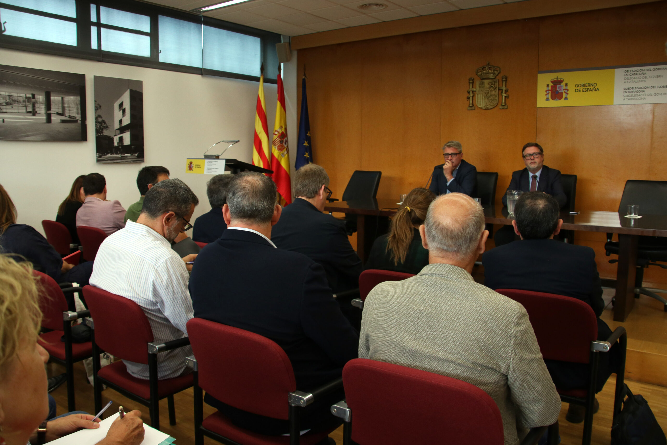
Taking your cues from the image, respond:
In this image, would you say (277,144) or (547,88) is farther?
(277,144)

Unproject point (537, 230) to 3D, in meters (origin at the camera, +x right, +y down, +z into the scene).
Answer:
(0.89, 0.04, 2.16)

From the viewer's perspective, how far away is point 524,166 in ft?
18.7

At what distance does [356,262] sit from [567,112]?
394 centimetres

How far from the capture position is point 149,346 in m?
1.80

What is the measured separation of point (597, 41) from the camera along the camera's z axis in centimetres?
520

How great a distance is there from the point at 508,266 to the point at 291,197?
5267 millimetres

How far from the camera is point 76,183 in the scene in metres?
4.33

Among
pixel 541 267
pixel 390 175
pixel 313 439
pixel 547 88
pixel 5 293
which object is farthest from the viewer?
pixel 390 175

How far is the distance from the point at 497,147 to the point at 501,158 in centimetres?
14

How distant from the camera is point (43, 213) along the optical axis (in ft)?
16.8

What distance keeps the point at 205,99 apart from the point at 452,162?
3356mm

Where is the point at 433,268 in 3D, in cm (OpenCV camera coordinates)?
(27, 12, 132)

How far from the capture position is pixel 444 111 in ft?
20.4

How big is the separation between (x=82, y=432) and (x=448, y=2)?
539 cm

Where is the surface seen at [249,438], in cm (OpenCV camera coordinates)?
(-27, 69, 159)

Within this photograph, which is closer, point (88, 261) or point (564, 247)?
point (564, 247)

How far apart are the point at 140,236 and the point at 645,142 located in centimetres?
507

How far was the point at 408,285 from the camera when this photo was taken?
1.32 meters

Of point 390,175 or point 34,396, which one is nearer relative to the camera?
point 34,396

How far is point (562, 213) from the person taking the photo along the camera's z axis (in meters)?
4.23

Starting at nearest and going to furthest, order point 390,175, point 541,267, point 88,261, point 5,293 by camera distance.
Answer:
point 5,293
point 541,267
point 88,261
point 390,175

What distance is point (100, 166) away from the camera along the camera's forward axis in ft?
18.1
